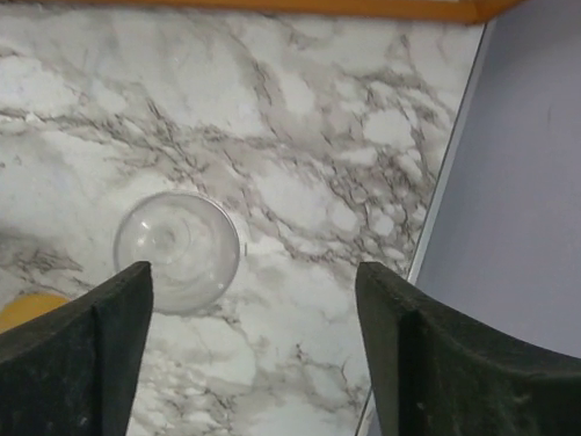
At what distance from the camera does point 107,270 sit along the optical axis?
0.381 metres

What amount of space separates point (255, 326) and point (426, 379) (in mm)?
348

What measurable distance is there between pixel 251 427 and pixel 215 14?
0.379 meters

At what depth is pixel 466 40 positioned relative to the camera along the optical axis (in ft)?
1.623

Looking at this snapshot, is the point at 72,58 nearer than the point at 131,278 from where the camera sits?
No

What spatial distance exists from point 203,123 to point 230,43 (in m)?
0.079

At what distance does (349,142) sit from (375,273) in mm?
336

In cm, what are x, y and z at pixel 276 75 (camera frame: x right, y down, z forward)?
(-1.3, -13.4, 42.8)

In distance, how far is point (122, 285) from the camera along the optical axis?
117 mm

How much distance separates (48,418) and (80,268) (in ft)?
1.072

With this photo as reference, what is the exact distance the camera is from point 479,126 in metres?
0.510

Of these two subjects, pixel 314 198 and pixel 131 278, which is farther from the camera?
pixel 314 198

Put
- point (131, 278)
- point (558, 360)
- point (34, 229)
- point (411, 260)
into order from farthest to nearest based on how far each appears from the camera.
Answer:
1. point (411, 260)
2. point (34, 229)
3. point (131, 278)
4. point (558, 360)

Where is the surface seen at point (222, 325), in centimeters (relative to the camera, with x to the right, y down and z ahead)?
(-6.2, 9.7, 41.3)

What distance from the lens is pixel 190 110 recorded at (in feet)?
1.321

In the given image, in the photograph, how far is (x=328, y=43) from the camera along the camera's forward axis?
0.444m

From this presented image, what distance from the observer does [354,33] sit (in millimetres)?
453

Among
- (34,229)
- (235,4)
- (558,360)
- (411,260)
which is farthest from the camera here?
(411,260)

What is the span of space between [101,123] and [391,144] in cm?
27.6

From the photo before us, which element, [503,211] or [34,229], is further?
[503,211]

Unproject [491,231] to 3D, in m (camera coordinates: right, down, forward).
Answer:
(0.196, 0.013, 0.451)

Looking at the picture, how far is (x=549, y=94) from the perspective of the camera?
0.442 meters

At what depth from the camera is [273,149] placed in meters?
0.427
